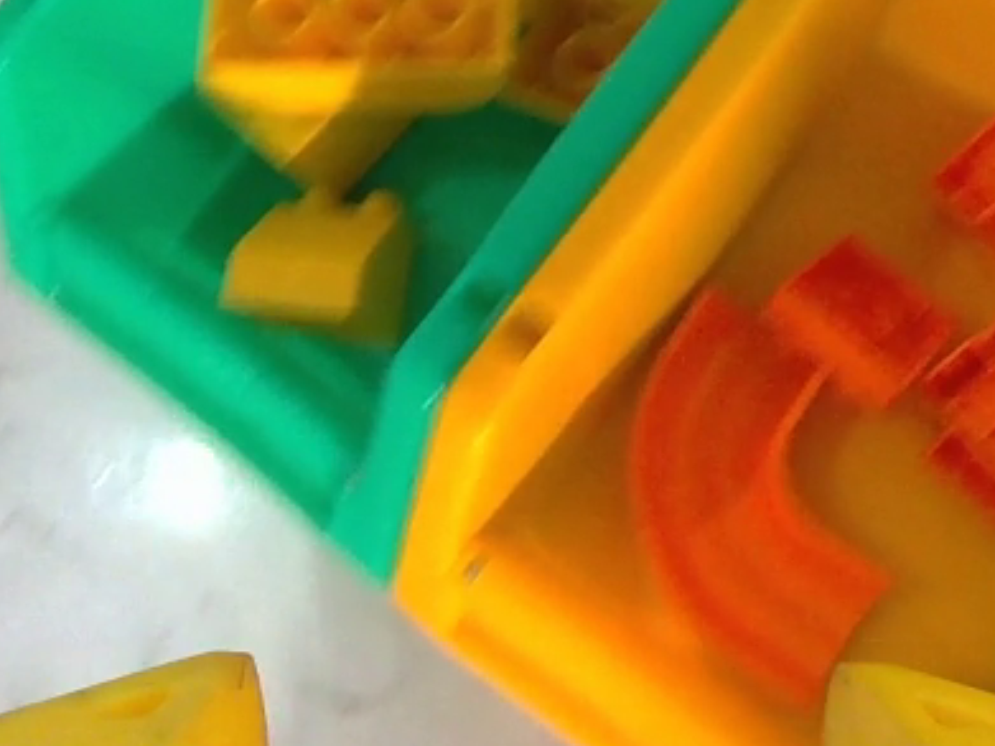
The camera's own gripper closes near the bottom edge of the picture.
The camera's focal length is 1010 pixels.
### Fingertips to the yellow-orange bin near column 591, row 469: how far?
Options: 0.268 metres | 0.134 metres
0.134 metres

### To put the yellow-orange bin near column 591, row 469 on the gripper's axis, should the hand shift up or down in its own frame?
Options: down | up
down

